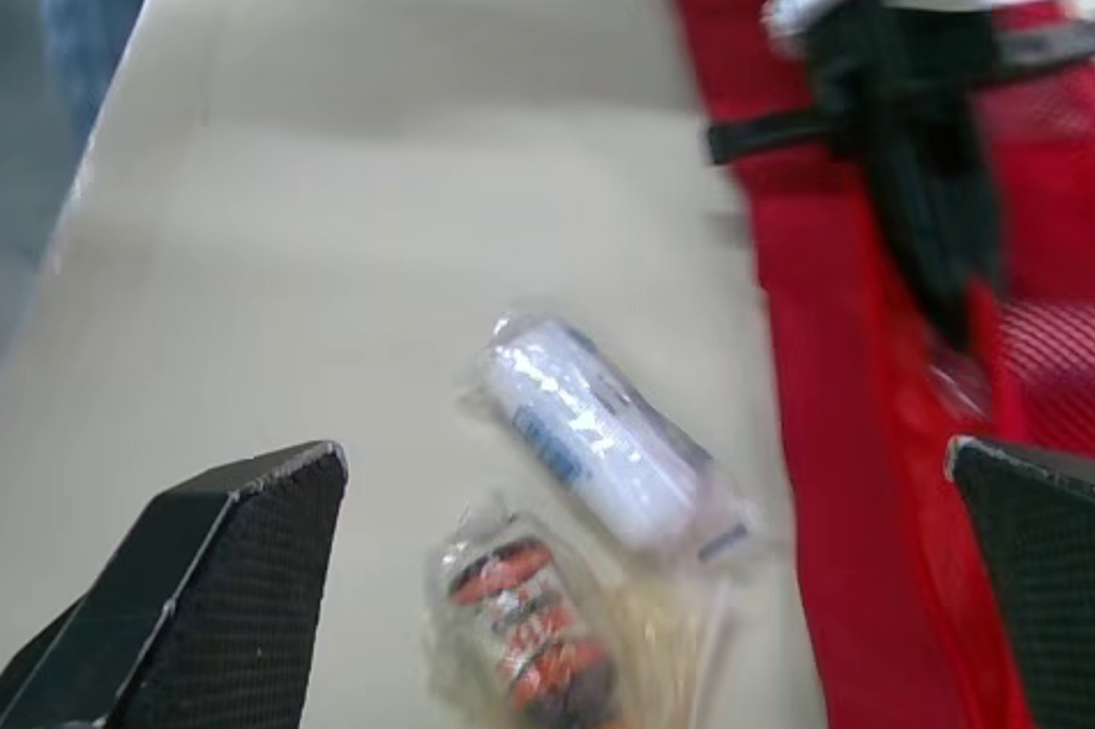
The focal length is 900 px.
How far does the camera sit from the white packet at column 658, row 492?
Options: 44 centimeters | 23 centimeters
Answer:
23 centimeters
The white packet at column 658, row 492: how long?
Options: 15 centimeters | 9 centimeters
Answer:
9 centimeters
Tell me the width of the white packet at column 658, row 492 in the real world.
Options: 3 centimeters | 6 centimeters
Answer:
3 centimeters
